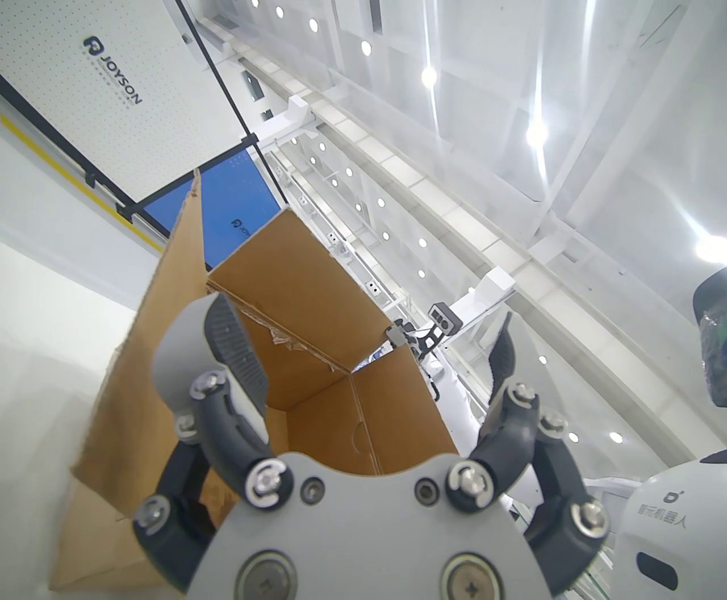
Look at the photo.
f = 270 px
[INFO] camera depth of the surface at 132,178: 184.8 centimeters.
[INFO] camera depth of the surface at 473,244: 699.6 centimeters.
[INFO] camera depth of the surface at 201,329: 8.6 centimeters.
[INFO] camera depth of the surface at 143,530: 6.6 centimeters.
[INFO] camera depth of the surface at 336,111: 859.5 centimeters.
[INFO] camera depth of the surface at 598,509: 6.5 centimeters.
